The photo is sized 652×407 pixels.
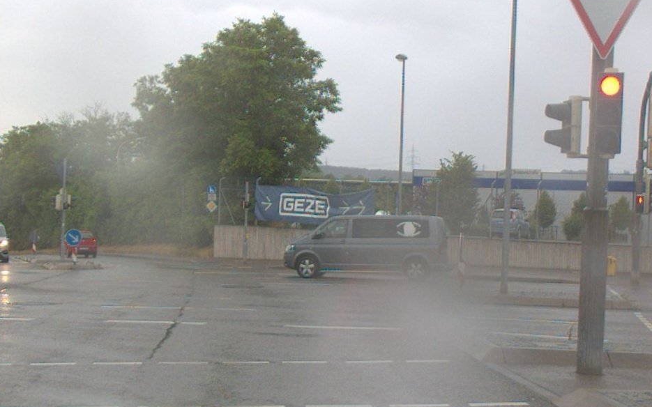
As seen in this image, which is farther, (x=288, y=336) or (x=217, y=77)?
(x=217, y=77)

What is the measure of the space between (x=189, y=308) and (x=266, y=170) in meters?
32.6

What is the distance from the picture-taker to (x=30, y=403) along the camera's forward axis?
9618mm

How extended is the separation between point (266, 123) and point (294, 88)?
275 centimetres

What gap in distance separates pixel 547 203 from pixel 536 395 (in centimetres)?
226

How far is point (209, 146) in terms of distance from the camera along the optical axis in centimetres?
5738

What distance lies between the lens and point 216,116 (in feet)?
191

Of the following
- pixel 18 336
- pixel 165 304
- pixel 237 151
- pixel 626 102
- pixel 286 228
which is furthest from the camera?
pixel 237 151

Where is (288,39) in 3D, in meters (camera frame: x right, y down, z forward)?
(-1.82, -7.52, 54.21)

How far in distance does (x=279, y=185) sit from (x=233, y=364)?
4426cm

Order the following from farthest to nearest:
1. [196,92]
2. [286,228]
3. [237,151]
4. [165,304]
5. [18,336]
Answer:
[196,92]
[237,151]
[286,228]
[165,304]
[18,336]

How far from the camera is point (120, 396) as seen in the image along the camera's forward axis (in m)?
9.84

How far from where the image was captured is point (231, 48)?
52.8 m

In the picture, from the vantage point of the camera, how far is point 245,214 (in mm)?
54525

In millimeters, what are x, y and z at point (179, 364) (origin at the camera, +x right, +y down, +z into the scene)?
(-1614, 1685, 12344)

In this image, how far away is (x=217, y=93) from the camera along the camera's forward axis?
57117 mm

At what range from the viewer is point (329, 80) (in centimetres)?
5676

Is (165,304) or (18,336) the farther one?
(165,304)

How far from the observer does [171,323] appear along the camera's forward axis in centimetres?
1779

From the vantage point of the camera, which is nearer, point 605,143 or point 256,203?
point 605,143

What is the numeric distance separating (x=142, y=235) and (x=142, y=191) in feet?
11.1

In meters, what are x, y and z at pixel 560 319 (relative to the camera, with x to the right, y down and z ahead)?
(1.78, 0.84, 8.54)

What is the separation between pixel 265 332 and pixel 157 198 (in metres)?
56.1
